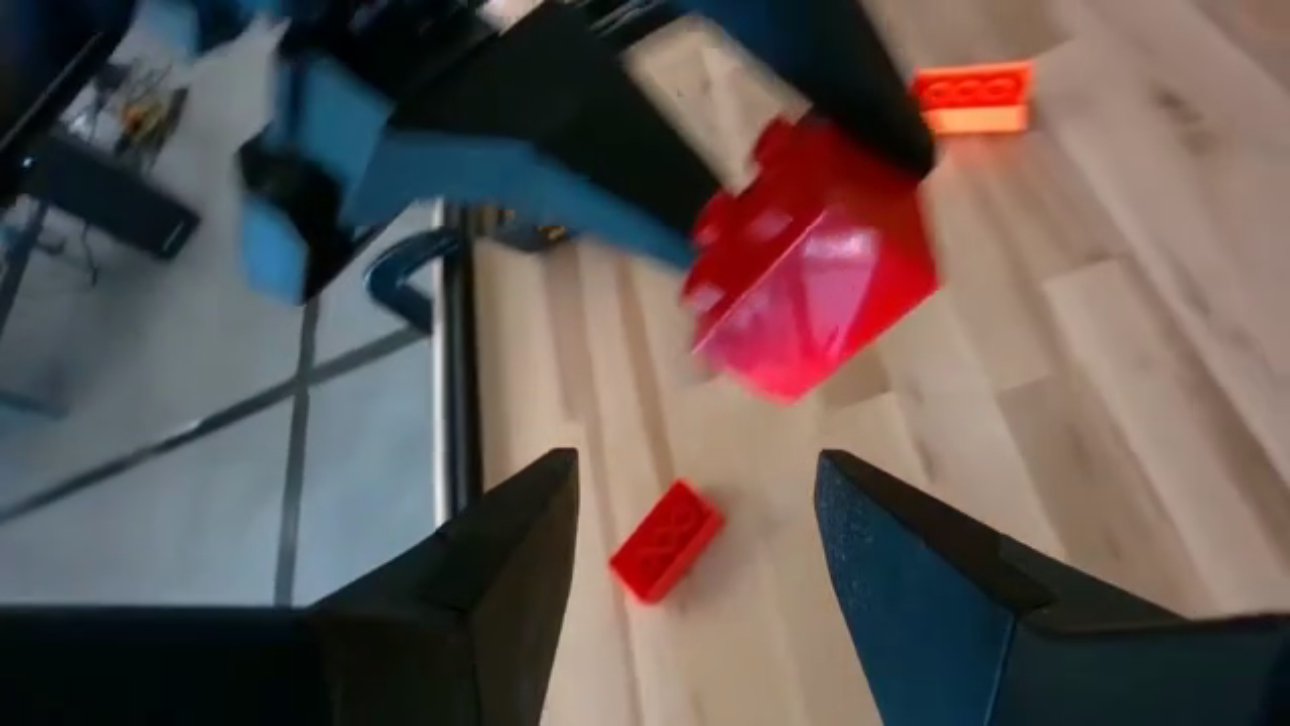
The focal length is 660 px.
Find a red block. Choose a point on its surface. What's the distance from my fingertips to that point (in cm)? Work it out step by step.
Where the fingertips would meet: at (710, 483), depth ≈ 11.0 cm
Red block: at (670, 541), depth ≈ 36.1 cm
Forward = object depth - fingertip depth = 36.1 - 11.0 = 25.1 cm
Right of the fingertips ≈ 0.1 cm
Down from the fingertips ≈ 7.6 cm
Straight-line distance = sqrt(forward^2 + right^2 + down^2) = sqrt(25.1^2 + 0.1^2 + 7.6^2) = 26.2 cm
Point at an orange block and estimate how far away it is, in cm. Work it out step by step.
Location: (974, 97)
Opposite edges: (972, 67), (974, 131)
Apparent size = sqrt((974 - 972)^2 + (131 - 67)^2) = 64 px
Physical size ≈ 3.7 cm
Distance = focal length * physical size / apparent size = 660 * 3.7 / 64 = 38.2 cm
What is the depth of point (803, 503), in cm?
35.4
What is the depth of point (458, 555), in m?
0.068
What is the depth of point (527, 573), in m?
0.071
